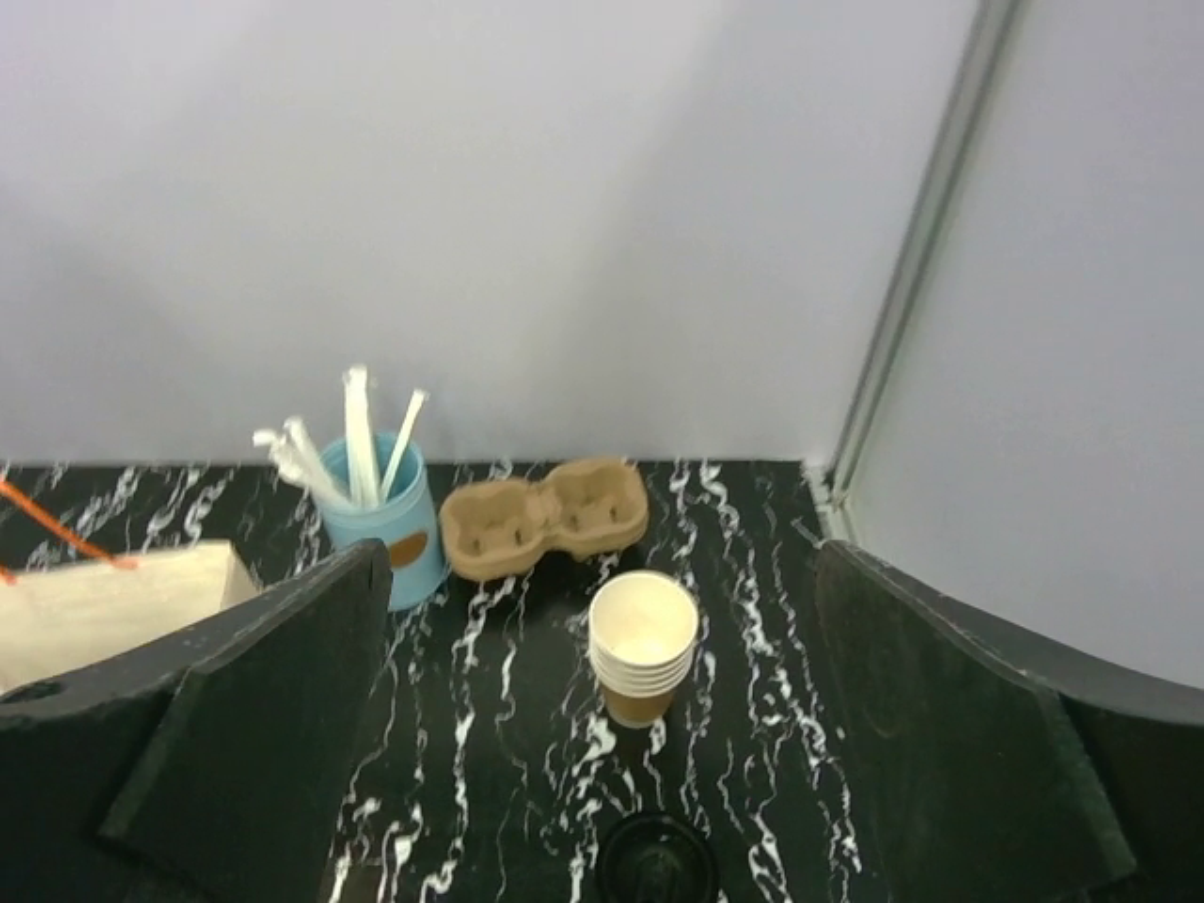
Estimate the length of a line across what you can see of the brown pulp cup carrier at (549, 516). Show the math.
Physical size ≈ 21.8 cm
Opposite edges: (442, 540), (646, 495)
Apparent size = √((646 - 442)² + (540 - 495)²) = 209 px
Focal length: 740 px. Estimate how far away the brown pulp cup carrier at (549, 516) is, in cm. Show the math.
Depth = focal length × physical size / apparent size = 740 × 21.8 / 209 = 77.2 cm
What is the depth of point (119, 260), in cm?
70.6
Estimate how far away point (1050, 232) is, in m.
0.519
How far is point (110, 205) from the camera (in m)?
0.666
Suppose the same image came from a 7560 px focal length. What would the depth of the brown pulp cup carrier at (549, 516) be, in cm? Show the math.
Depth = focal length × physical size / apparent size = 7560 × 21.8 / 209 = 788.6 cm
